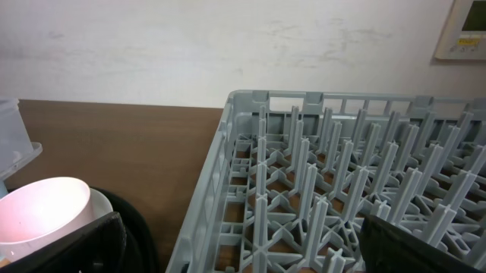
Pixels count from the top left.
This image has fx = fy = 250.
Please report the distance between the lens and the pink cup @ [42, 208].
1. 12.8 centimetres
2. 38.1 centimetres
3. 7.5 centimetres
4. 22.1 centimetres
4. 22.1 centimetres
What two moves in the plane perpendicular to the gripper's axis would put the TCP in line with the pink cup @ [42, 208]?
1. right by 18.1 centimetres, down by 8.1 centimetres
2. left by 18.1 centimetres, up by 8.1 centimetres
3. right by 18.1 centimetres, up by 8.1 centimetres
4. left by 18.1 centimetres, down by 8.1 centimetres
4. left by 18.1 centimetres, down by 8.1 centimetres
